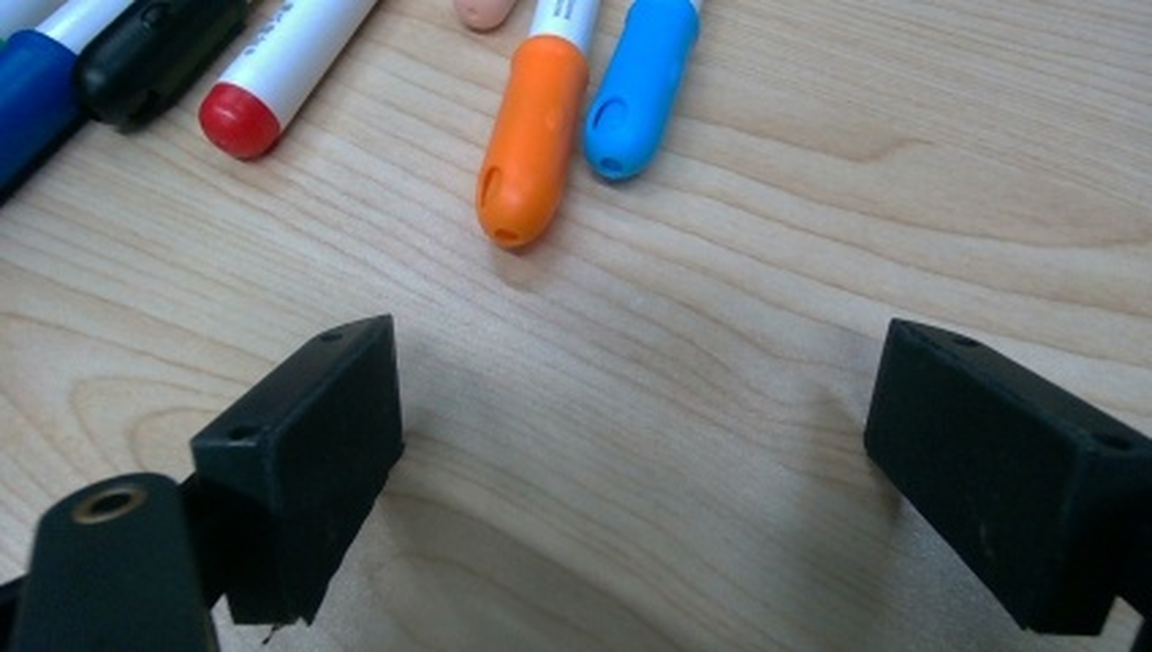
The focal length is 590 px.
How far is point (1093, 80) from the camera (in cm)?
14.2
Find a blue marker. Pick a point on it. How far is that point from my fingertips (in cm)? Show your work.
Where the fingertips would meet: pixel (621, 359), depth: about 11.2 cm
Blue marker: pixel (628, 112), depth: about 11.8 cm
Ahead = object depth - fingertip depth = 11.8 - 11.2 = 0.6 cm
Right of the fingertips: about 0.2 cm
Down from the fingertips: about -4.9 cm
Distance = sqrt(ahead^2 + right^2 + down^2) = sqrt(0.6^2 + 0.2^2 + (-4.9)^2) = 4.9 cm
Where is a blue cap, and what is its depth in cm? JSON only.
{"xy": [42, 115], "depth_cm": 12.6}
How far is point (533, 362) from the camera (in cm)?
11.0
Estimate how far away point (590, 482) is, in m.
0.10
